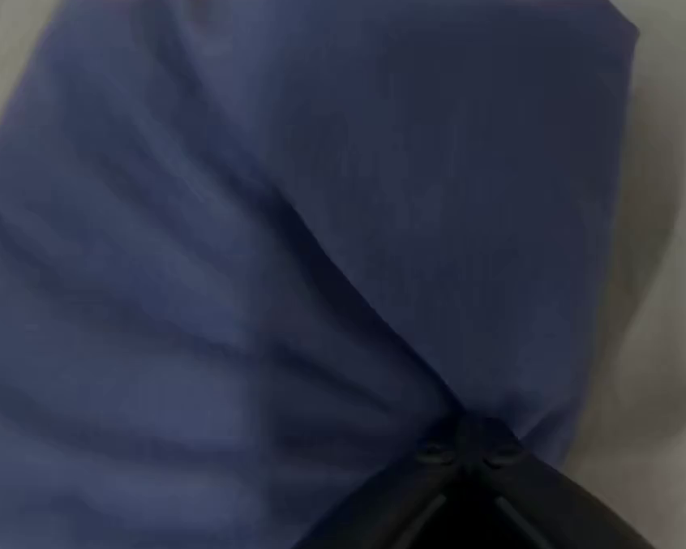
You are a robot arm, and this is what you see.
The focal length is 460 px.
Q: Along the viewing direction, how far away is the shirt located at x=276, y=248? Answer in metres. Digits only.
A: 0.110
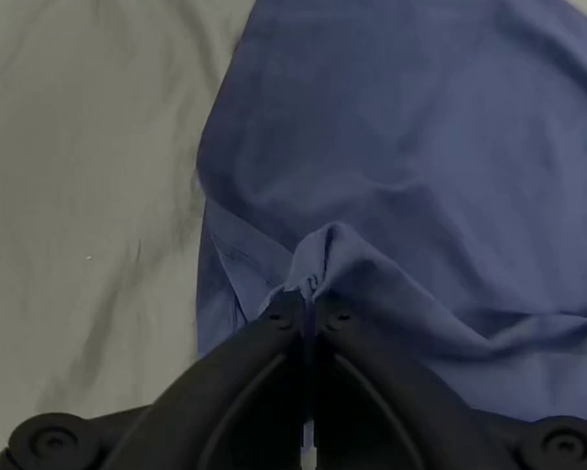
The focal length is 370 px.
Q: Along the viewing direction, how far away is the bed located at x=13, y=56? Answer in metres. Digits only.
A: 0.182
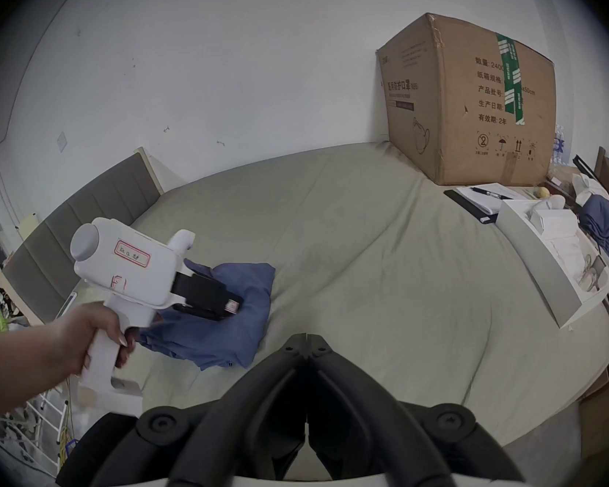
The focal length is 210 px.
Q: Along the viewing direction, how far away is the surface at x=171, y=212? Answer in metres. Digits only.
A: 0.810
